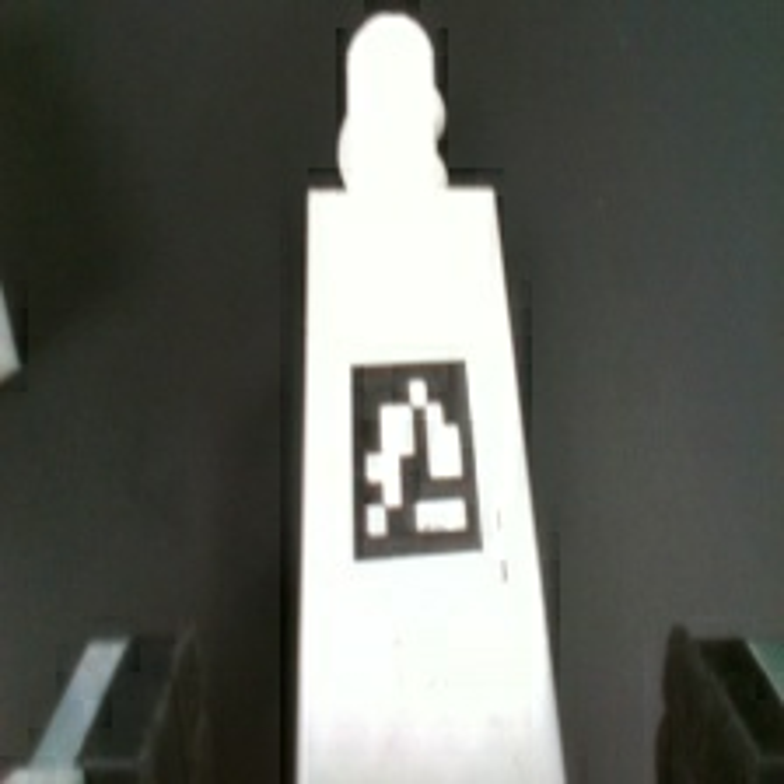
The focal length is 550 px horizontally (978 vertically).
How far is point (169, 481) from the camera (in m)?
0.118
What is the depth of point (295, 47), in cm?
16.1
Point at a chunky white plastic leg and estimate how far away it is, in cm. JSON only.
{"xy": [425, 649], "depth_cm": 7.7}
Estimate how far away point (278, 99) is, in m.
0.154
